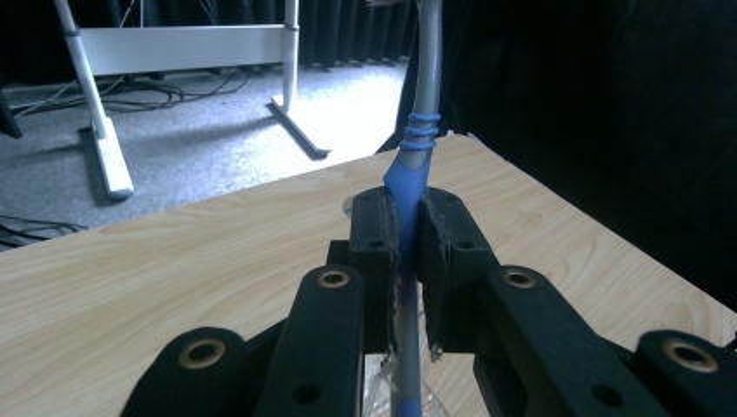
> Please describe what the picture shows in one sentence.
A black two-fingered gripper holds a slender blue and grey object above a light wooden surface, with a grey carpeted floor, white furniture legs, cables and dark curtains in the background.
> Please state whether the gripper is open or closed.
Closed around an object
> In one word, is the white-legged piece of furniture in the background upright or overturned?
Upright
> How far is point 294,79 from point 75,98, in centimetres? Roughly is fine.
93
